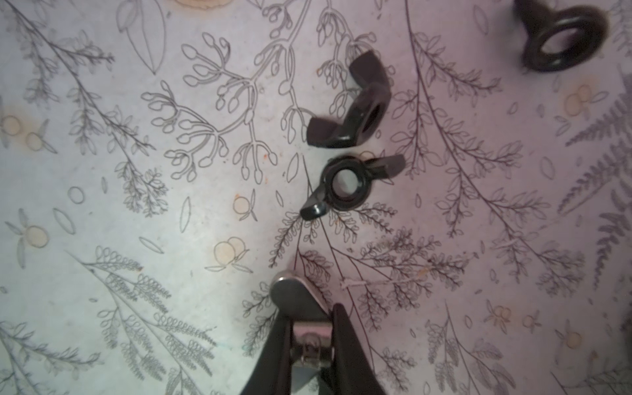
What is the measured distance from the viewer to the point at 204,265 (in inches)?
3.71

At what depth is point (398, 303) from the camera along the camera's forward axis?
102 mm

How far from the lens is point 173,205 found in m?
0.091

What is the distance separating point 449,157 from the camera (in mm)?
96

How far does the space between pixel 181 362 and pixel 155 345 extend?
1.3cm

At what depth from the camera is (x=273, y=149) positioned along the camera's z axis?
0.297 feet

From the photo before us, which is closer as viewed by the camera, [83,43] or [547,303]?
[83,43]

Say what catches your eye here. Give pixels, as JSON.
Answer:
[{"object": "silver wing nut", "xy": [290, 293]}]

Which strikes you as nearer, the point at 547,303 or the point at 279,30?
the point at 279,30

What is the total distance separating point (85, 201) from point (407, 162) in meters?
0.132

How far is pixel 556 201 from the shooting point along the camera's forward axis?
3.99 inches

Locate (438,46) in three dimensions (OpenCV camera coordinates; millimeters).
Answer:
(51, -56, 90)

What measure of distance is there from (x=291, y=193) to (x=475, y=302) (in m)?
0.099

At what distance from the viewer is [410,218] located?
0.098 m

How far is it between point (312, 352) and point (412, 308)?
0.058 meters

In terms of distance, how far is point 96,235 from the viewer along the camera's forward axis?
0.090 metres

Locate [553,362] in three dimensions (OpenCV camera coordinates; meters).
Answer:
(0.121, 0.080, 0.111)
